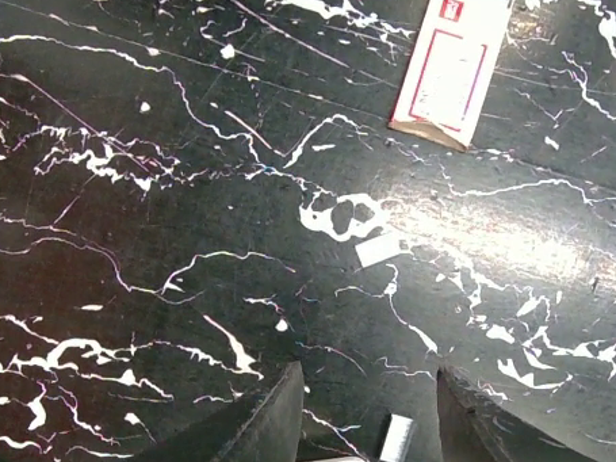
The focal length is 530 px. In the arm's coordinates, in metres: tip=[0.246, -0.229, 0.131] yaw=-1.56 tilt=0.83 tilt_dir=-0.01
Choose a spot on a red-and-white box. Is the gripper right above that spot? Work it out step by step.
Red-and-white box: pixel (460, 34)
Where the gripper would land: (364, 340)
Error right in the picture ≈ 0.044 m
Error up in the picture ≈ 0.147 m
Picture right, in the arm's axes = (cos(yaw), sin(yaw)) = (cos(-1.56), sin(-1.56)) = (0.011, -1.000)
Picture up, in the arm's axes = (-sin(yaw), cos(yaw)) = (1.000, 0.011)
Move = error right × picture right + error up × picture up = 0.044 × (0.011, -1.000) + 0.147 × (1.000, 0.011) = (0.147, -0.042) m
Target = tip + move = (0.246, -0.229) + (0.147, -0.042) = (0.393, -0.271) m
Length of the move = √(0.147² + (-0.042)²) = 0.153 m
Lined up (within 0.02 m)? 0.153 ≥ 0.02, so no
